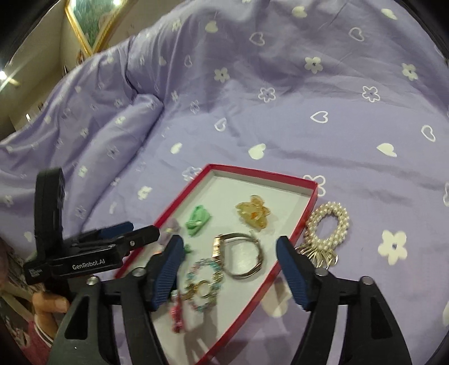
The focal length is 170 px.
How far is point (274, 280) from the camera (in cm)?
16.4
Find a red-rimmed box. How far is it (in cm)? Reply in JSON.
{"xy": [220, 186], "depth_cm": 31.2}
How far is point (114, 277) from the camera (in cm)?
22.8
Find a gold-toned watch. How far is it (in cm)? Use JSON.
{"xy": [220, 240], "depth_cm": 21.4}
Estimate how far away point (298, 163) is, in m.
0.262
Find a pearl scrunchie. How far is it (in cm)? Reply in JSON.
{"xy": [318, 250], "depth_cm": 16.1}
